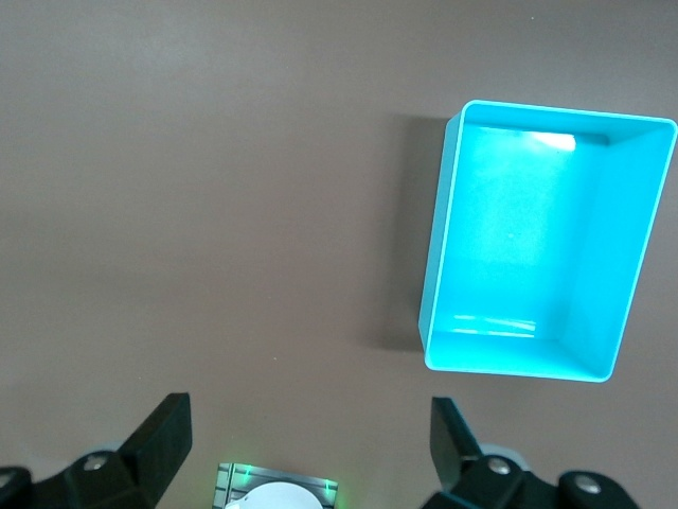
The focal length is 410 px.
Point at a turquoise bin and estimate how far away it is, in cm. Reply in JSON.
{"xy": [549, 191], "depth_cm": 55.4}
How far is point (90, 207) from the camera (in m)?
0.562
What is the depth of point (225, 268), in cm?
58.3
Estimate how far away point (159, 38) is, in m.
0.514
